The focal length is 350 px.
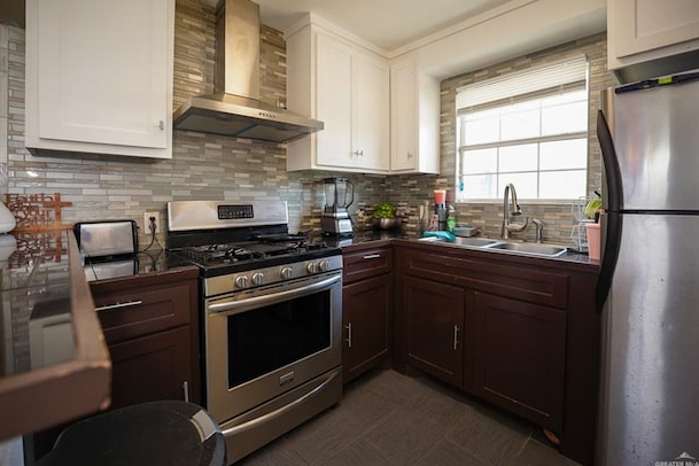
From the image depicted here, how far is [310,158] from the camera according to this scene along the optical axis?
2.29 meters

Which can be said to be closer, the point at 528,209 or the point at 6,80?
the point at 6,80

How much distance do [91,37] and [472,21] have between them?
211 centimetres

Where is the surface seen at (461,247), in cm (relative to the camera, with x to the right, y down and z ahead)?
(64, 8, 197)

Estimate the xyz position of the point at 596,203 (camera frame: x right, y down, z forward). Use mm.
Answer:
(1241, -147, 1721)

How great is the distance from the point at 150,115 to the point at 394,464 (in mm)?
2022

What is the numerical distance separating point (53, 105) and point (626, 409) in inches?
104

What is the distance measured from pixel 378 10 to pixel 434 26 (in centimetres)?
45

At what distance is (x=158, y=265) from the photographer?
1.52m

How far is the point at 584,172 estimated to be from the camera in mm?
2124

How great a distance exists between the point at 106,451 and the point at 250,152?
6.10ft

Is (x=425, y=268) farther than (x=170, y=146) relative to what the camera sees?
Yes

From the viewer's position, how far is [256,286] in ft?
5.23

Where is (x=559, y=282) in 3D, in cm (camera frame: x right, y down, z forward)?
(100, 24, 162)

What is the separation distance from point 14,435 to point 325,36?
8.24ft

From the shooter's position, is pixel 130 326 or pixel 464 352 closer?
pixel 130 326

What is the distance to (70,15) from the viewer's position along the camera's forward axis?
1463mm

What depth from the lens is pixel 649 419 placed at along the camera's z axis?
4.29 feet

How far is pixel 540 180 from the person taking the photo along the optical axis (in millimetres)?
2346

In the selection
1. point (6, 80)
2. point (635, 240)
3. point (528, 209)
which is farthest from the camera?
point (528, 209)

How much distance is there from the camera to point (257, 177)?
7.74ft

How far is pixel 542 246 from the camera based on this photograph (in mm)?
2137

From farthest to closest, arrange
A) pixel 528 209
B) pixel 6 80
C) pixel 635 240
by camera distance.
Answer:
1. pixel 528 209
2. pixel 6 80
3. pixel 635 240
